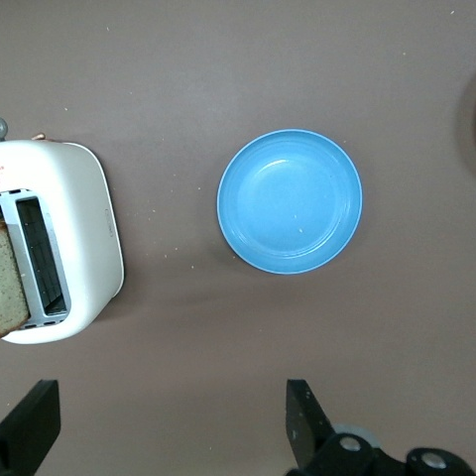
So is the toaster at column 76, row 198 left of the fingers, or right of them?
Left
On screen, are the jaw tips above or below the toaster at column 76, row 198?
Below
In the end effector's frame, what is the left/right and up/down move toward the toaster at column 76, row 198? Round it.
Left by 5 inches, up by 3 inches
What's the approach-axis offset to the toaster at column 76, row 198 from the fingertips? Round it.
10 inches
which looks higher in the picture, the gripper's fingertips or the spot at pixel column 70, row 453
The gripper's fingertips
